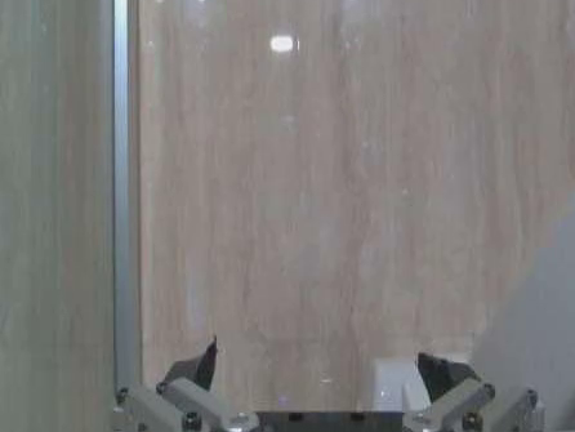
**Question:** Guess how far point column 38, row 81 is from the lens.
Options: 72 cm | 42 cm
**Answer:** 72 cm

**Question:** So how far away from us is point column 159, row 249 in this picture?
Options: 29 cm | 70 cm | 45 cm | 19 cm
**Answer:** 70 cm

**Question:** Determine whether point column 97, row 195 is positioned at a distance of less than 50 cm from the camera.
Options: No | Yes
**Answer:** No

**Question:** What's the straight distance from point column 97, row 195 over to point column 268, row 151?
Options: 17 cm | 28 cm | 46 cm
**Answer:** 28 cm

